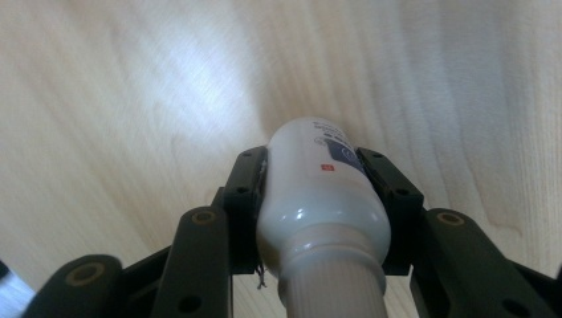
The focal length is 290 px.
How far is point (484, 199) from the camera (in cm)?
13.5
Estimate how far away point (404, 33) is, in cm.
10.6
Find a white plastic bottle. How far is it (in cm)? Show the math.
Location: (322, 221)
Endpoints: (259, 217), (386, 217)
Apparent size = 386 − 259 = 127 px
Real size ≈ 3.1 cm
Depth = focal length × real size ÷ apparent size = 290 × 3.1 ÷ 127 = 7.1 cm
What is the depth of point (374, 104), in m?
0.117
